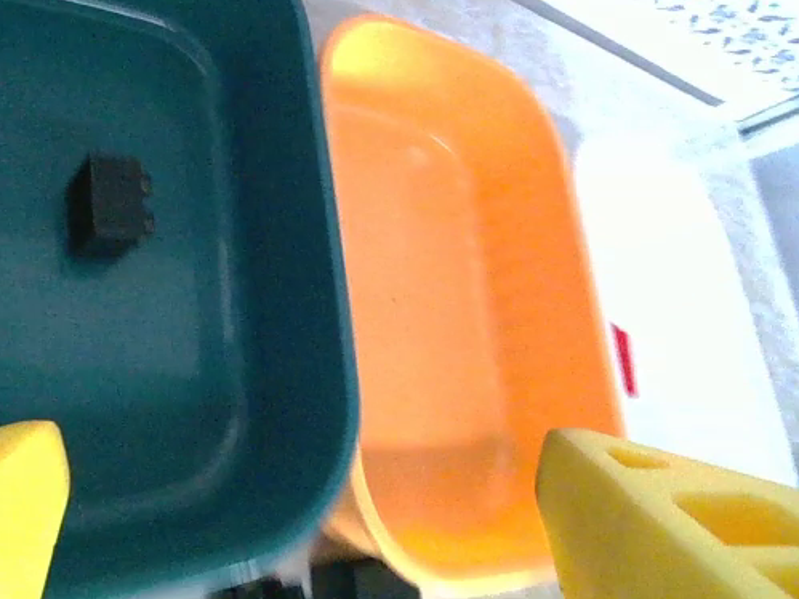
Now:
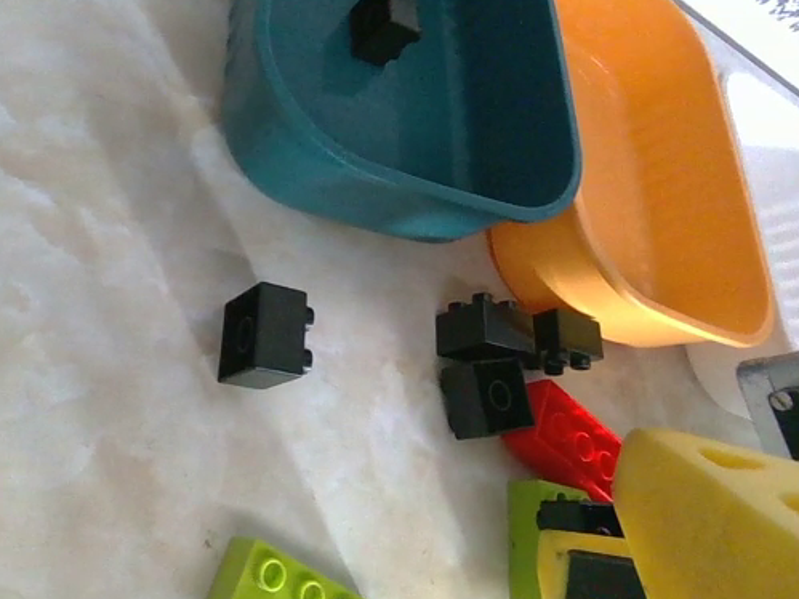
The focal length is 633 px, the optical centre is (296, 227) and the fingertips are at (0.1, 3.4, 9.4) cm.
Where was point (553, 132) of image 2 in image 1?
[326, 366]
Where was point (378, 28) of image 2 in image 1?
[89, 235]
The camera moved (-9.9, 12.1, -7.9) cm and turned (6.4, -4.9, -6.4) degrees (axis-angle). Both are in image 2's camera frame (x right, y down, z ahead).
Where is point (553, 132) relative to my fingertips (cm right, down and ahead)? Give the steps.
Match in image 1: (326, 366)
Lens distortion: small
Without the rotation = (326, 366) rotated by (-6.4, 4.9, 6.4) degrees = (362, 449)
Parallax in y = 449 − 132 = 317 px
Pixels from centre = 449 − 227 = 222 px
Depth = (focal length × move down − pixels from centre × move ahead) / parallax = (633 × 12.1 − 222 × (-7.9)) / 317 = (7659.3 − (-1753.8)) / 317 = 9413.1 / 317 = 29.7 cm
Right of the camera = (x − centre x) × depth / focal length = (553 − 296) × 29.7 / 633 = 12.1 cm
Down from the camera = (y − centre y) × depth / focal length = (132 − 227) × 29.7 / 633 = -4.5 cm
From the fingertips = (right, down, depth) − fingertips = (12.1, -4.5, 29.7) − (0.1, 3.4, 9.4) = (12.0, -7.9, 20.3) cm
Between the fingers? no
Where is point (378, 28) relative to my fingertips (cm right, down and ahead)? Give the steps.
Match in image 1: (89, 235)
Lens distortion: small
Without the rotation = (89, 235) rotated by (-6.4, 4.9, 6.4) degrees = (143, 285)
Parallax in y = 285 − 28 = 257 px
Pixels from centre = 285 − 227 = 58 px
Depth = (focal length × move down − pixels from centre × move ahead) / parallax = (633 × 12.1 − 58 × (-7.9)) / 257 = (7659.3 − (-458.2)) / 257 = 8117.5 / 257 = 31.6 cm
Right of the camera = (x − centre x) × depth / focal length = (378 − 296) × 31.6 / 633 = 4.1 cm
Down from the camera = (y − centre y) × depth / focal length = (28 − 227) × 31.6 / 633 = -9.9 cm
From the fingertips = (right, down, depth) − fingertips = (4.1, -9.9, 31.6) − (0.1, 3.4, 9.4) = (4.0, -13.3, 22.2) cm
Between the fingers? no
